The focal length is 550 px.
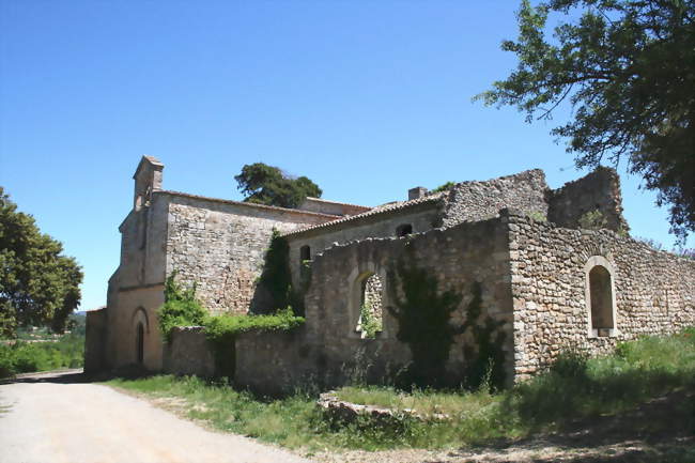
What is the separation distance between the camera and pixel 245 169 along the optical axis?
53781mm

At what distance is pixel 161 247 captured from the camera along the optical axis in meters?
24.3

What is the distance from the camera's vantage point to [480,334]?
1109 centimetres

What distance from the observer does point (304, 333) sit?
1585cm

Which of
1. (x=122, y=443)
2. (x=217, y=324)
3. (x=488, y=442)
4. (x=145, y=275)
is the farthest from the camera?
(x=145, y=275)

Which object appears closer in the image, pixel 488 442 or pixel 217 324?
pixel 488 442

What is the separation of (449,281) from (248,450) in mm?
5251

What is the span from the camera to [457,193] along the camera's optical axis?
63.3 ft

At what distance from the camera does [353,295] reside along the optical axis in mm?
14258

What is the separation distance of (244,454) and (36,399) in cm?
1138

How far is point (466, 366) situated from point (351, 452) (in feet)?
10.5

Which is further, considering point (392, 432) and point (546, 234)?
point (546, 234)

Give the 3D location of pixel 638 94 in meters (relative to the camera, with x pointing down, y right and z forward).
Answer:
(-2.27, 4.83, 9.17)

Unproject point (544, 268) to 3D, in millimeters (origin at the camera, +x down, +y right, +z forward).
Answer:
(775, 4084, 11453)

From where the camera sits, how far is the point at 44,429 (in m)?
12.2

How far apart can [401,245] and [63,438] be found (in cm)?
816

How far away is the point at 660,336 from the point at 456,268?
22.4 feet

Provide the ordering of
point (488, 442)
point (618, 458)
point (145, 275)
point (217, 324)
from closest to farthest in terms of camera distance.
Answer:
point (618, 458) → point (488, 442) → point (217, 324) → point (145, 275)

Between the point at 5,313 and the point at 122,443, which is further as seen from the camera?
the point at 5,313

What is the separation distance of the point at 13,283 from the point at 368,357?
56.0 ft

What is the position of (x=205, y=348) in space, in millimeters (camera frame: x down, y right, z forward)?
(4177, -5078, 19828)

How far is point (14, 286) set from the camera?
2323 cm

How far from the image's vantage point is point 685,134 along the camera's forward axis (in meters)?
9.23
